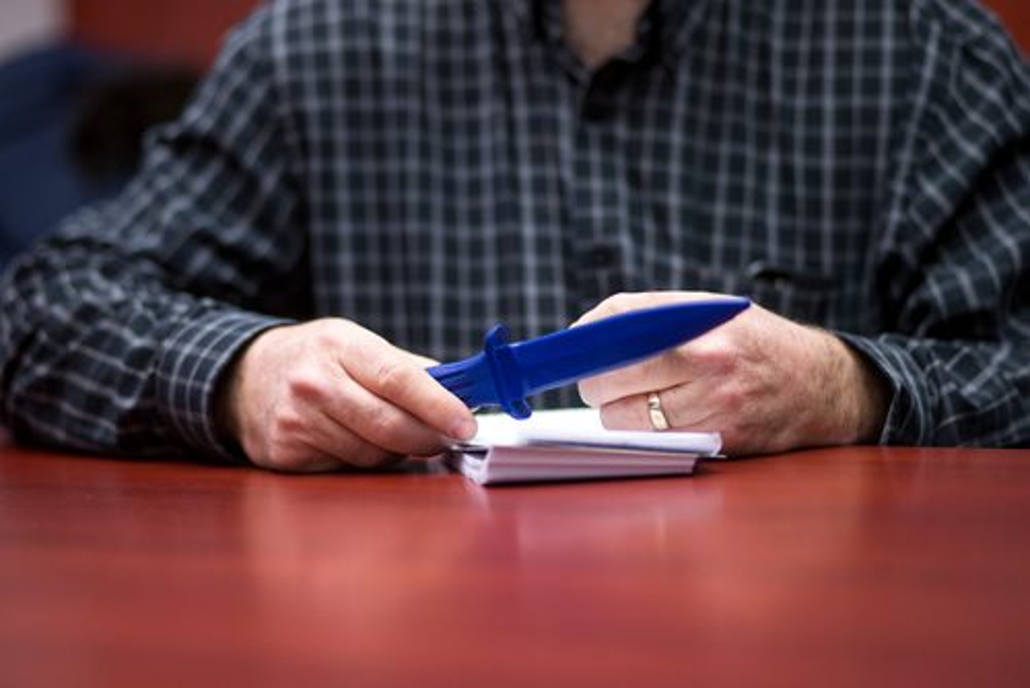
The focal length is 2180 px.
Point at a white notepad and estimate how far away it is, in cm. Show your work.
Position in the image: (573, 450)
Opposite edges: (452, 450), (719, 448)
Apparent size = sqrt((719 - 452)^2 + (450 - 448)^2) = 267 px
Physical size ≈ 14.5 cm
Distance = focal length * physical size / apparent size = 2180 * 14.5 / 267 = 118.4 cm
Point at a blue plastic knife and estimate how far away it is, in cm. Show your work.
Position in the image: (577, 353)
Opposite edges: (445, 386), (750, 303)
Apparent size = sqrt((750 - 445)^2 + (386 - 303)^2) = 316 px
Physical size ≈ 16.5 cm
Distance = focal length * physical size / apparent size = 2180 * 16.5 / 316 = 113.8 cm
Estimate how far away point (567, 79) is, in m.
1.650
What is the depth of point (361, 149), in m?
1.680
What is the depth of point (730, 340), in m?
1.240
